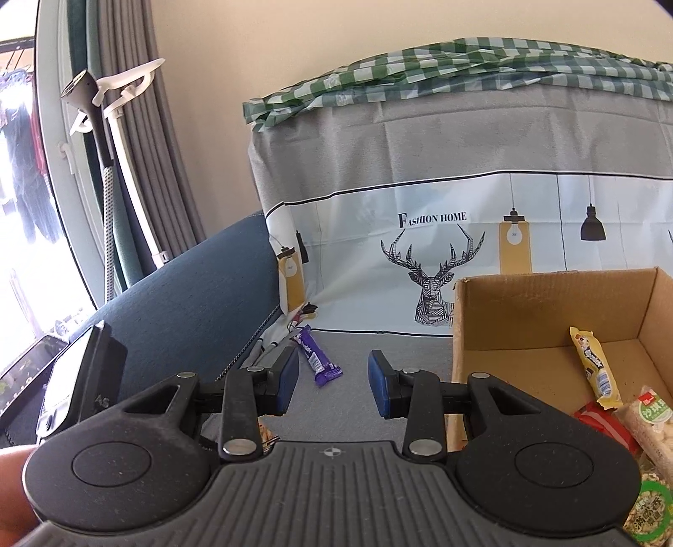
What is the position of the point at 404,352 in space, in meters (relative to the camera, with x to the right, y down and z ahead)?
(0.098, 0.096, 0.421)

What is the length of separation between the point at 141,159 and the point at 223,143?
10.04 inches

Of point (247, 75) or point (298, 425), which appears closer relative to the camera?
point (298, 425)

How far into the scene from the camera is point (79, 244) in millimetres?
789

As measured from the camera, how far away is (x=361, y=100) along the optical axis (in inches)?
20.13

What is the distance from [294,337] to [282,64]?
69.3cm

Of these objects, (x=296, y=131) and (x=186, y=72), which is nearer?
(x=296, y=131)

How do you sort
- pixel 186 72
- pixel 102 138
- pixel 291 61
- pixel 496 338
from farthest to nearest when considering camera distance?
1. pixel 186 72
2. pixel 291 61
3. pixel 102 138
4. pixel 496 338

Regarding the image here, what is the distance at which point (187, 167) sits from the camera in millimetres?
906

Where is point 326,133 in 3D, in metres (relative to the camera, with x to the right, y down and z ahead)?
(-0.012, -0.292, 0.566)

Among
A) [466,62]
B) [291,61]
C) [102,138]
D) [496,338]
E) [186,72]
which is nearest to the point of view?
[496,338]

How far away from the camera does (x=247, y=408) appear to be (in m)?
0.07

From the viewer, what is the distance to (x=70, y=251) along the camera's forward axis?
775 mm

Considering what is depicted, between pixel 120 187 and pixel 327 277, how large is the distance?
0.59m

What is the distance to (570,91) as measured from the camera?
0.38m

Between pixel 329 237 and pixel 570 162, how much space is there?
488 millimetres

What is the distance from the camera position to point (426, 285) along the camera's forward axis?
0.54 metres

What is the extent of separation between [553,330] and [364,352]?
259 mm

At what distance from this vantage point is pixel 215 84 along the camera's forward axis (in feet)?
2.48

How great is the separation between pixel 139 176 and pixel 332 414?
82.1 cm

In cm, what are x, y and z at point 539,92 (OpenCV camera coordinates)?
(37.6, -34.7, 40.2)

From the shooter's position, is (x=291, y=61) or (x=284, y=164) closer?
(x=284, y=164)

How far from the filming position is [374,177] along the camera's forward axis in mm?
556
